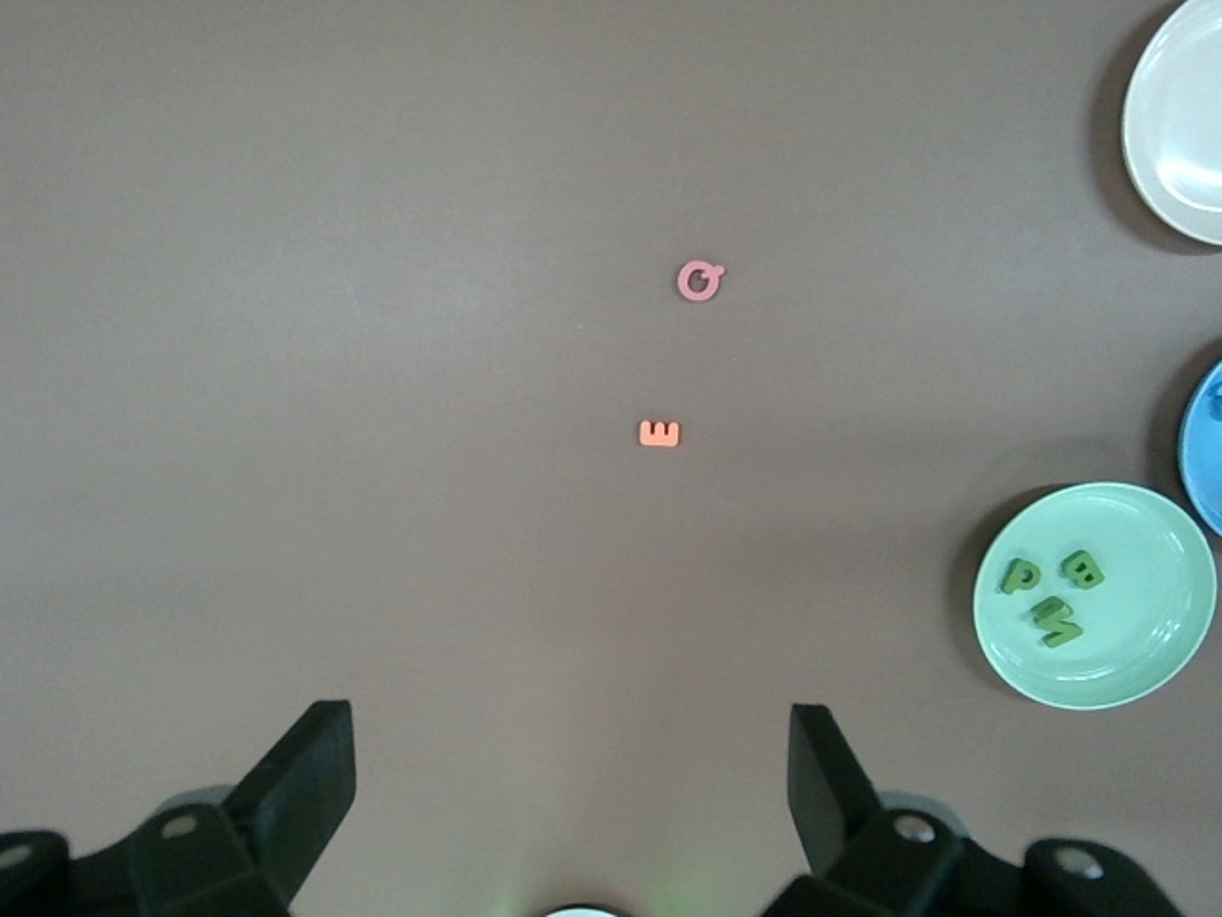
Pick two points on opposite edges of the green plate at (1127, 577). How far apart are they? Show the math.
Physical span ≈ 19.5 cm
Edge pixels: (1095, 484), (1095, 707)
Span in pixels = 707 - 484 = 223 px
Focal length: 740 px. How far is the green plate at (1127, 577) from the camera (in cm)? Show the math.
Distance = focal length · physical span / span in pixels = 740 · 19.5 / 223 = 64.7 cm
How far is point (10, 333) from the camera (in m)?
0.636
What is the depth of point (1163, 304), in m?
0.599
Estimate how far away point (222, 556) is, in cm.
66.1
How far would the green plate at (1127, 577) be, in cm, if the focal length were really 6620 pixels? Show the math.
Distance = focal length · physical span / span in pixels = 6620 · 19.5 / 223 = 578.9 cm
